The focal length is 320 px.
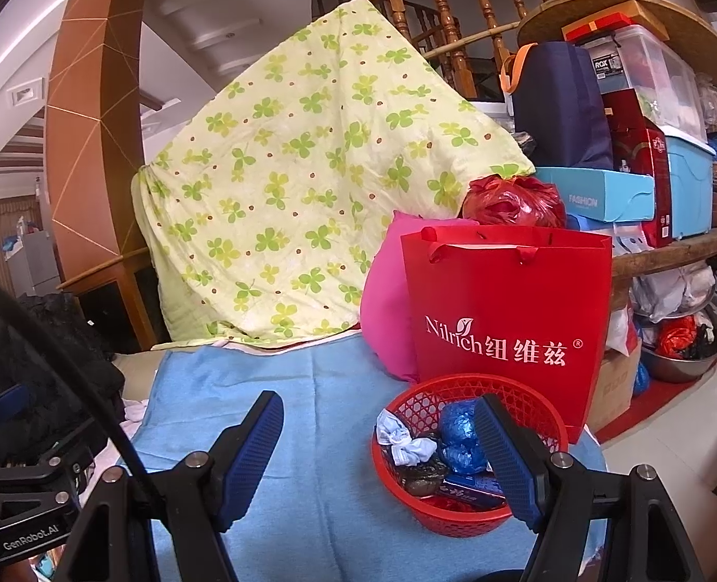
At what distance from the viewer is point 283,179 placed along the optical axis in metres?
1.153

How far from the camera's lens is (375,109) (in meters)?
0.901

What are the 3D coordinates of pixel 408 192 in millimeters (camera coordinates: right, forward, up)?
(138, 861, 278)

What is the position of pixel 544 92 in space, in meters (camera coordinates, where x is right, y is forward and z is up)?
(0.434, 0.562, 0.490)

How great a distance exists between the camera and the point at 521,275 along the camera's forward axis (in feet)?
1.191

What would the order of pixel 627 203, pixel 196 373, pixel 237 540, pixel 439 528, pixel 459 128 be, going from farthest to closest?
pixel 196 373 > pixel 459 128 > pixel 627 203 > pixel 237 540 > pixel 439 528

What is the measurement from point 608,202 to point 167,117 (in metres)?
4.931

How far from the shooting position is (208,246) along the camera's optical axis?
114.4cm

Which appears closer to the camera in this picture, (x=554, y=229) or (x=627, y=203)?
(x=554, y=229)

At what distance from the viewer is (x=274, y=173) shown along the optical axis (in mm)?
1146

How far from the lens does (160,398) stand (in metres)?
0.757

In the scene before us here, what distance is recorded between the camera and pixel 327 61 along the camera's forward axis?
3.504 feet

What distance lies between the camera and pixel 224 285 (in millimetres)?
1106

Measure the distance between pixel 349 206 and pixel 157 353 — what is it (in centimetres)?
88.0

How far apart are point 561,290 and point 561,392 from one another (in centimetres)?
16.1

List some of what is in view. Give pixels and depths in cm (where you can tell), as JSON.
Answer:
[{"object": "blue cloth", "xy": [307, 462], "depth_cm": 49.3}, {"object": "dark wrapper", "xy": [422, 479], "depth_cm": 31.4}, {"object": "pink cushion", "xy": [384, 306], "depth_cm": 71.1}, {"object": "red plastic basket", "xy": [412, 508]}, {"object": "small blue box", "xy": [474, 487], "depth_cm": 31.0}, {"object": "white crumpled wad", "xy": [406, 443], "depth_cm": 34.0}]

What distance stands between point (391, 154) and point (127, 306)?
3.627 feet

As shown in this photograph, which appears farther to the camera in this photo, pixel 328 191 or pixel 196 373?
pixel 328 191
